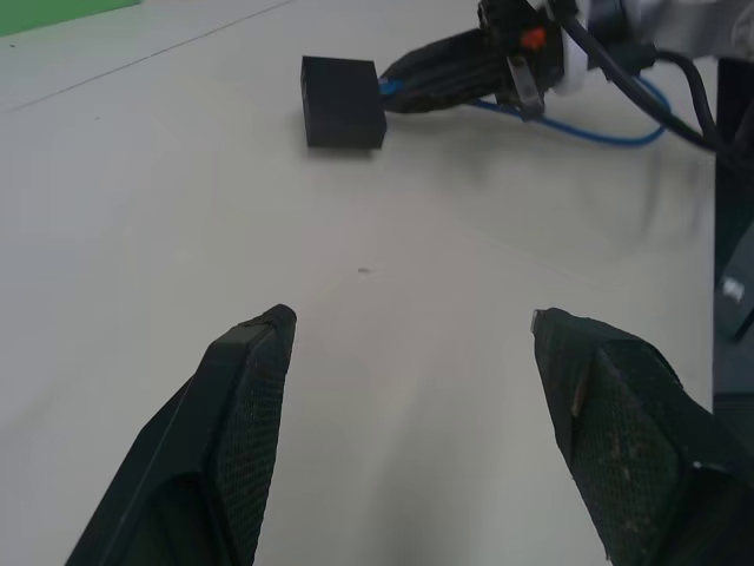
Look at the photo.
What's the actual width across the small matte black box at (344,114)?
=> Looks like 4.4 cm.
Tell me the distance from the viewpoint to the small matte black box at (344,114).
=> It's 25.6 cm away.
